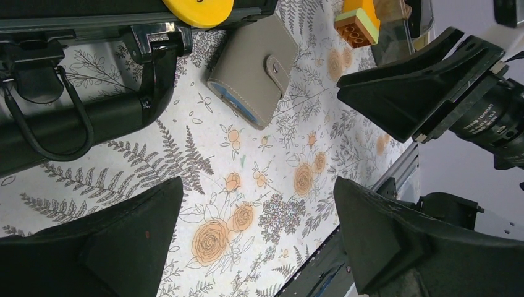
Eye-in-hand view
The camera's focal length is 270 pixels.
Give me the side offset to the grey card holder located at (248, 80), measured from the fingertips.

Best guess: 0.4 inches to the left.

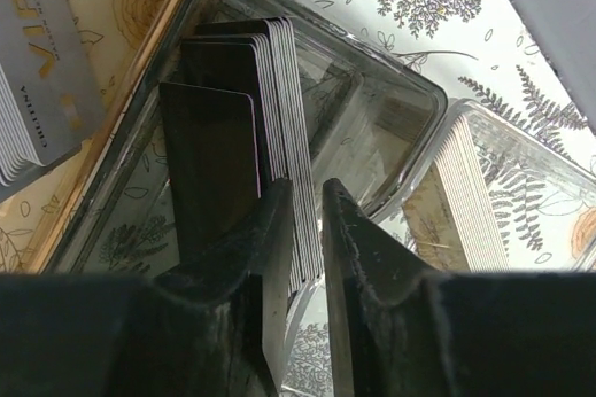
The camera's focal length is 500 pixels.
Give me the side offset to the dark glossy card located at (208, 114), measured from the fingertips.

Best guess: 1.2 inches to the left.

